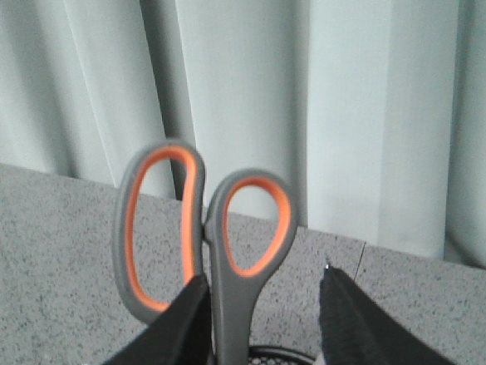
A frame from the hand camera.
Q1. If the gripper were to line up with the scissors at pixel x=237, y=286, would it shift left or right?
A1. left

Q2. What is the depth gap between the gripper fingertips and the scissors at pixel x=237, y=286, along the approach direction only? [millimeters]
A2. roughly 41 millimeters

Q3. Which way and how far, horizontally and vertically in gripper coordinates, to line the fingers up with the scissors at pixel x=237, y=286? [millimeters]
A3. 13 millimeters left; 22 millimeters down

